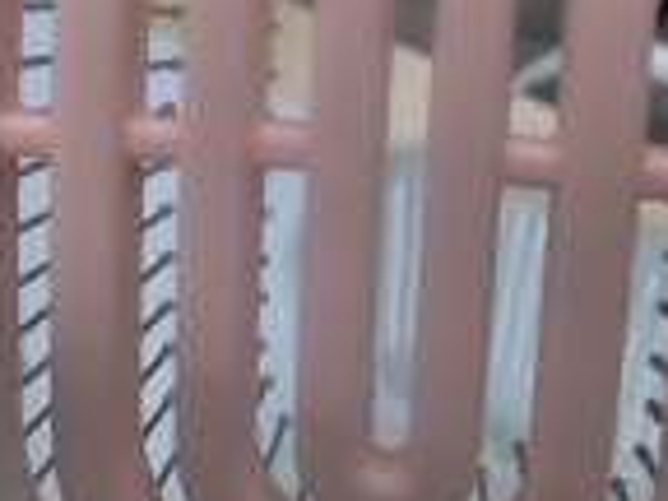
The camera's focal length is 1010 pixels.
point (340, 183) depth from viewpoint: 7.2 centimetres
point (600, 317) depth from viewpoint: 7.2 centimetres
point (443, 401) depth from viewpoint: 7.6 centimetres
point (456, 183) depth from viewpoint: 7.1 centimetres
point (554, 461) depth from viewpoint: 7.6 centimetres
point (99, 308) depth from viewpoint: 7.5 centimetres
